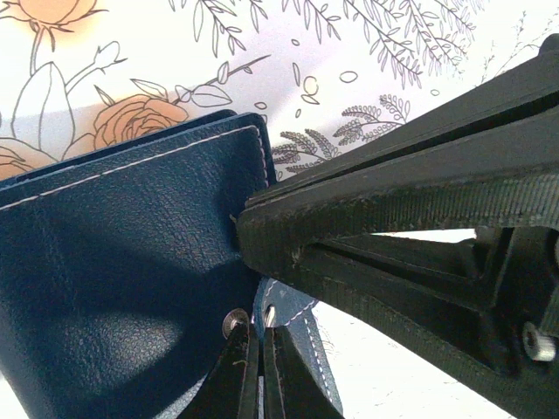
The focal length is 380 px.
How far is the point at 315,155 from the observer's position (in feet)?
0.421

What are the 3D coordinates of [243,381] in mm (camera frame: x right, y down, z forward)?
(-6, 30, 65)

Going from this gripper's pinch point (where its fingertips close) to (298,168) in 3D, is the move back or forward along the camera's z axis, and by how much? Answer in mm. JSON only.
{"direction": "forward", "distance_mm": 30}

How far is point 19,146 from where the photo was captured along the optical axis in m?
0.081

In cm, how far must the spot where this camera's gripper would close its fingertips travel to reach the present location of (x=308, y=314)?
2.7

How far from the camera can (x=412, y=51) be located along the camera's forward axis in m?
0.144

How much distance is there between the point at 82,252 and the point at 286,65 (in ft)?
0.258

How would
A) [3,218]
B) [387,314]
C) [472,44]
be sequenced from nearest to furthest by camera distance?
1. [3,218]
2. [387,314]
3. [472,44]

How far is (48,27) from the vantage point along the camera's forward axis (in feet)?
0.263

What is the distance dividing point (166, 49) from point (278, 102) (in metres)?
0.037

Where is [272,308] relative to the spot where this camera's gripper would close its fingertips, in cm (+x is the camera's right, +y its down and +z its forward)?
(0.3, -0.7, 0.9)

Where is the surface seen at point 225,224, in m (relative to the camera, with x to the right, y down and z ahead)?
(-0.014, 0.004, 0.095)

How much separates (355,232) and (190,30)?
67 millimetres

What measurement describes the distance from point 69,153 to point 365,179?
69 millimetres

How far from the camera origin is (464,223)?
0.216ft

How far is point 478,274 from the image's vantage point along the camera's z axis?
0.327ft

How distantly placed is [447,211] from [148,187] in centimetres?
6.0

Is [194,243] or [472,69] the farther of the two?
[472,69]

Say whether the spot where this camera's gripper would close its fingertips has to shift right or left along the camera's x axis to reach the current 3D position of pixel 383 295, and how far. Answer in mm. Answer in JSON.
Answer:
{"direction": "right", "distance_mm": 28}

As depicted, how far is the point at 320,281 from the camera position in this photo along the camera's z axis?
91 millimetres

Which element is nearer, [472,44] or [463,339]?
[463,339]

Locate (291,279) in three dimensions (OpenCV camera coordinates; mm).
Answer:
(3, 17, 93)

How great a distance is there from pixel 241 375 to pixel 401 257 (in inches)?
2.13

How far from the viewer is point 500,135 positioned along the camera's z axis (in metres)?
0.068

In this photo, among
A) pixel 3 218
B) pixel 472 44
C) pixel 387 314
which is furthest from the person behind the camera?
pixel 472 44

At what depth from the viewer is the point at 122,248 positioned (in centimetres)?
8.0
